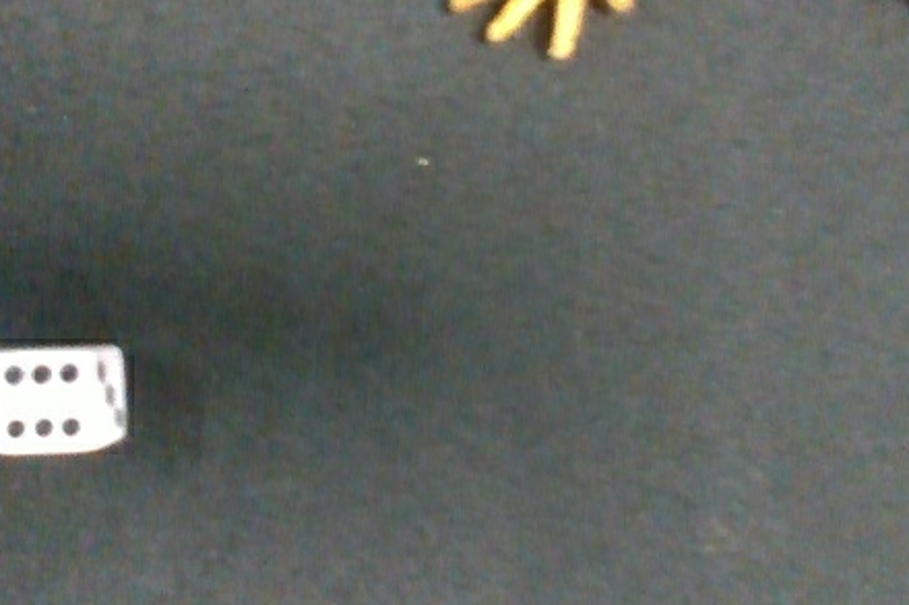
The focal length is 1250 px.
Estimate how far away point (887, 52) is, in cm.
20.8
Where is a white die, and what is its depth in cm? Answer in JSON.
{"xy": [56, 401], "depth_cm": 19.4}
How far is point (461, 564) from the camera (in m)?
0.210
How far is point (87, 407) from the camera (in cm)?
19.5
